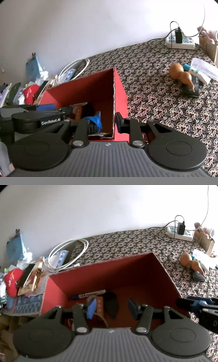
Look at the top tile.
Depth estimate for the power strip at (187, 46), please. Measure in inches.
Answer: 14.4 inches.
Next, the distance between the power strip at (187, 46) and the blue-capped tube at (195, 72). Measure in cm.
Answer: 20.4 centimetres.
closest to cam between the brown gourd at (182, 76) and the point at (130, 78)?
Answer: The brown gourd at (182, 76).
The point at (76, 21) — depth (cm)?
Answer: 52.1 centimetres.
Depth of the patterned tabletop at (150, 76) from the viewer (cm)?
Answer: 37.6 centimetres.
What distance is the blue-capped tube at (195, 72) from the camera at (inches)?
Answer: 10.6 inches.
